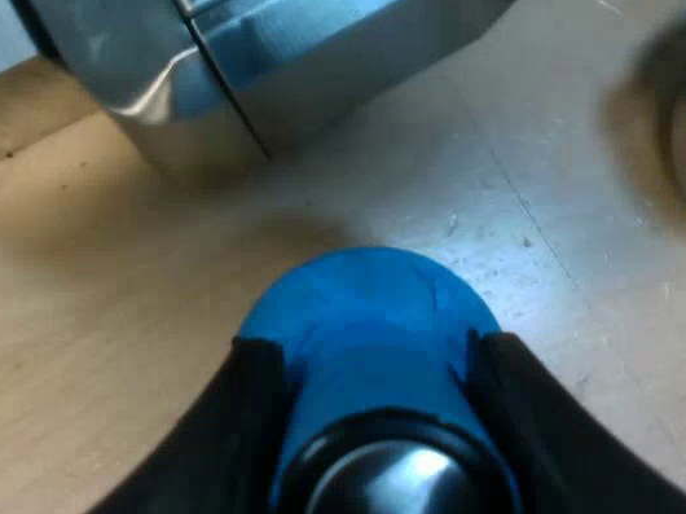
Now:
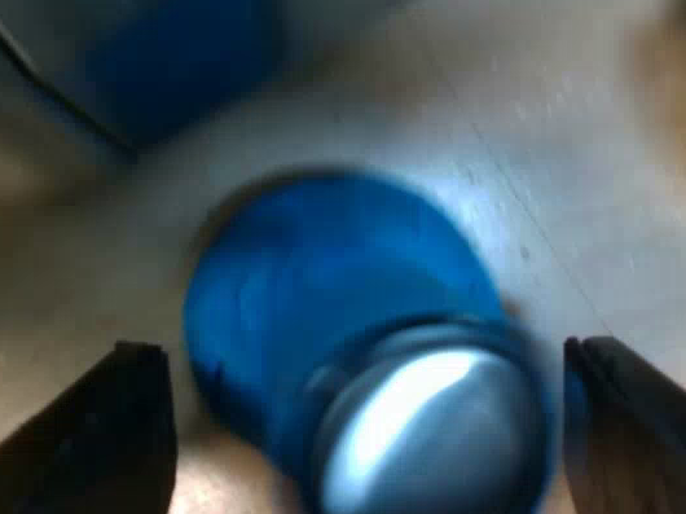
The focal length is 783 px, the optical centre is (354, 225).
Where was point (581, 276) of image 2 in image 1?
[566, 259]
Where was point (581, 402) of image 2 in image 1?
on the gripper
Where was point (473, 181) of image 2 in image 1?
[489, 189]
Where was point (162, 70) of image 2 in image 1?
[296, 101]
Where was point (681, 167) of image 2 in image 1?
[640, 185]
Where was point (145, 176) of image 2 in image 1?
[267, 176]
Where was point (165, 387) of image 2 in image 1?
on the gripper
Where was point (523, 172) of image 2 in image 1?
[525, 184]
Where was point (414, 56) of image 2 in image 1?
[450, 102]
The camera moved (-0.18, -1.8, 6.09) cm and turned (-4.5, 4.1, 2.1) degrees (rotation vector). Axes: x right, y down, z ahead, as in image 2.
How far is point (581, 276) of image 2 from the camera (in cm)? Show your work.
In image 1: (566, 259)
Lens distortion: small
Without the rotation = (566, 259) rotated by (4.5, -4.1, -2.1) degrees = (507, 191)
Parallax in y = 191 − 276 = -85 px
Pixels from centre = 191 − 225 = -34 px
Depth = (focal length × move down − pixels from centre × move ahead) / parallax = (783 × (-1.8) − (-34) × 6.09) / (-85) = (-1409.4 − (-207.06)) / (-85) = -1202.34 / (-85) = 14.1 cm
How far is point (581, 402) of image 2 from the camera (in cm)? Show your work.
In image 1: it moves with the camera, so can't triangulate
Estimated depth ≈ 11.4 cm
